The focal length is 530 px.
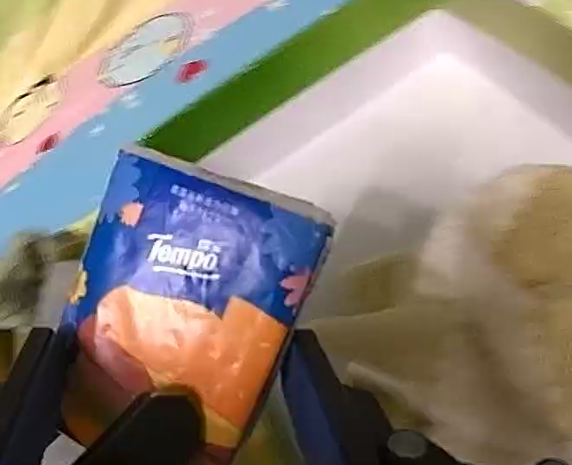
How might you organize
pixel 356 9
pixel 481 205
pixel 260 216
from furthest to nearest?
1. pixel 356 9
2. pixel 481 205
3. pixel 260 216

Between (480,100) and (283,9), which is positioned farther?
(283,9)

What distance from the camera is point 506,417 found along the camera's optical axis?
0.158m

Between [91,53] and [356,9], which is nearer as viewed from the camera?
[356,9]

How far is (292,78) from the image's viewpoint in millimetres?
291

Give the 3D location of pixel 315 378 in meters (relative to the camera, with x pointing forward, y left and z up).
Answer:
(0.102, -0.006, -0.028)

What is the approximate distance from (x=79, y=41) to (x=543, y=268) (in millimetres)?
528

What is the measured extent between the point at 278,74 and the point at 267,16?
0.177 m

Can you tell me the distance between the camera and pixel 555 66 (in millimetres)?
234

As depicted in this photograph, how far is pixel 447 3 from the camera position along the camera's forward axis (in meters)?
0.287

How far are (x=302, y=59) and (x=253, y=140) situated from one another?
55mm

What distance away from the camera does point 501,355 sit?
6.45 inches

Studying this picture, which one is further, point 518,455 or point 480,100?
point 480,100

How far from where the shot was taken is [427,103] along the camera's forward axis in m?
0.311

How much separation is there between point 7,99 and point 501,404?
1.942ft

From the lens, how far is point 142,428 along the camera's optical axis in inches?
3.80

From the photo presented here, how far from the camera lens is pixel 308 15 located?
0.409 meters

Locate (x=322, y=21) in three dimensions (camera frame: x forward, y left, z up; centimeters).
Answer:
(27.7, -2.3, 11.5)

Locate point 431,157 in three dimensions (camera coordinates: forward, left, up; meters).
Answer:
(0.289, -0.083, 0.041)

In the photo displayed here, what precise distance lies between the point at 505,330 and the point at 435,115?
0.172 m

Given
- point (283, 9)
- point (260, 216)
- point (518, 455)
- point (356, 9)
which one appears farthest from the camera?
point (283, 9)

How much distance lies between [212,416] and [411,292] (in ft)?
0.352

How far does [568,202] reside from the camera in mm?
195
